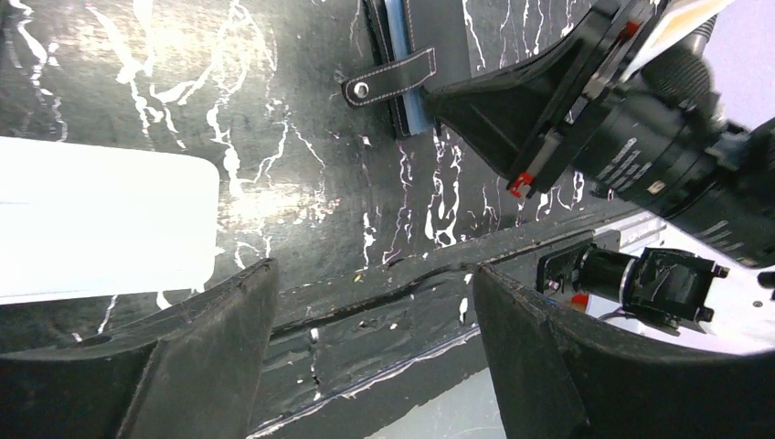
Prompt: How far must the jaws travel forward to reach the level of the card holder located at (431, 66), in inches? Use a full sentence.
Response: Only counting the approach direction, the card holder located at (431, 66) is forward of the fingertip plane by 7.6 in.

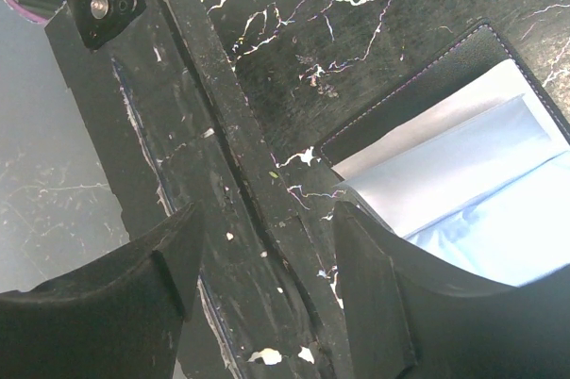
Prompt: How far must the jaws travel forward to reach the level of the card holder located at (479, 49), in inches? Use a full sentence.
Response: Only counting the approach direction, the card holder located at (479, 49) is forward of the fingertip plane by 2.7 in.

